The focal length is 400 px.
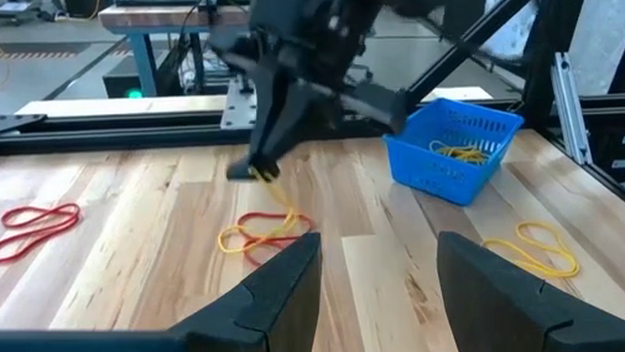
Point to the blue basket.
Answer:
(456, 148)

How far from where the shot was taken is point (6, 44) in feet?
13.807

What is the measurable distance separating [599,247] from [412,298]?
19.4 cm

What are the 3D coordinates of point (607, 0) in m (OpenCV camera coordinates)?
(1.711, -1.021, 2.179)

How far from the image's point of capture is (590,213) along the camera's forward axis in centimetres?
38.9

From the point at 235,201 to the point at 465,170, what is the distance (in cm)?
23.7

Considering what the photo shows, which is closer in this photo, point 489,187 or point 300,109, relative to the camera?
point 300,109

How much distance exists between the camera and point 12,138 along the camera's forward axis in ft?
1.721

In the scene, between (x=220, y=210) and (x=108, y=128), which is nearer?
(x=220, y=210)

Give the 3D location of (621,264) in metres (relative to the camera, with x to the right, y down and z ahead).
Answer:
(0.272, 0.078, 0.326)

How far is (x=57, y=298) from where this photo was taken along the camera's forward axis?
1.067ft

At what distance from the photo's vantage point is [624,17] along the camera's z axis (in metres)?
2.034

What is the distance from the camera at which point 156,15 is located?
1399 mm

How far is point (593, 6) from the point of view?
2.304 m

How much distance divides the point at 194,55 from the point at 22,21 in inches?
148.23

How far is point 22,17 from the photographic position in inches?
201.93

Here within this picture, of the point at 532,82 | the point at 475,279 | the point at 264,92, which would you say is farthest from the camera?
the point at 532,82

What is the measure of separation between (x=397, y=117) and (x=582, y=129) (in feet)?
1.130
